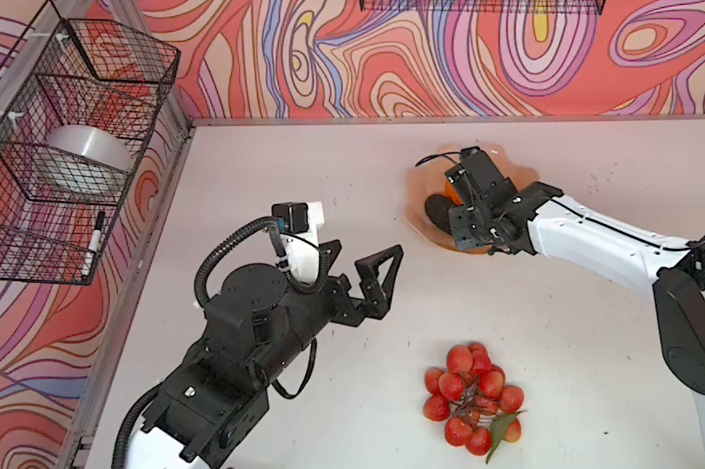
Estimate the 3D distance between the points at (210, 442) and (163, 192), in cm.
79.3
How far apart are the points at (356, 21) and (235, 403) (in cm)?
77.3
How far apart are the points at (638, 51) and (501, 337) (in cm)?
63.0
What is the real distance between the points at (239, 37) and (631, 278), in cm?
86.8
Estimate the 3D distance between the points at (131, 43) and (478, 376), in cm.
69.8
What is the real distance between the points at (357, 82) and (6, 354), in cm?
73.4
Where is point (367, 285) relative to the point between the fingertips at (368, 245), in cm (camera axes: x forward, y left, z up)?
-9.7, -1.1, -3.1
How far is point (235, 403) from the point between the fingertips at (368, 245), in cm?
25.1
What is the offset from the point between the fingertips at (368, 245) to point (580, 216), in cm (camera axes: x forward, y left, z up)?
-7.0, -24.2, 4.0
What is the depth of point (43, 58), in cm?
78.6
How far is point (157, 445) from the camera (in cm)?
48.7
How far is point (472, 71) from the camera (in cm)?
119.7
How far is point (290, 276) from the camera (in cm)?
60.8
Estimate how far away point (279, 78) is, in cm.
119.8
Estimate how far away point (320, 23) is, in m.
1.107
